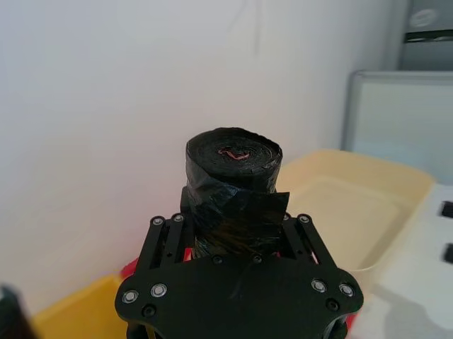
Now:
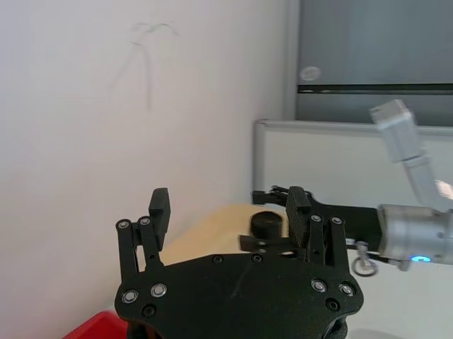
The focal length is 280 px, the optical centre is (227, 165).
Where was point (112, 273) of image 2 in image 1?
hidden
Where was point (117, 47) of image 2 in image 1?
out of view
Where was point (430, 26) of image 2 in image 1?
out of view
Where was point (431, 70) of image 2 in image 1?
out of view
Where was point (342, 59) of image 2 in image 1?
out of view
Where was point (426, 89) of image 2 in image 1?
out of view
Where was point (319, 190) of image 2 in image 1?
out of view
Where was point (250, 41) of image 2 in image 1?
out of view
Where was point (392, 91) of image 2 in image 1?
out of view
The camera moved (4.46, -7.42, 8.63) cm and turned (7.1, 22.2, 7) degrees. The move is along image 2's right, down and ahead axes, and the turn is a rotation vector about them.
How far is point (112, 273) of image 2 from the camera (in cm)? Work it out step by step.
In image 1: hidden, so can't triangulate
Depth by eye ~ 47.7 cm
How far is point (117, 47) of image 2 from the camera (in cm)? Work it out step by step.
In image 1: out of view, so can't triangulate
Depth by eye ~ 41.5 cm
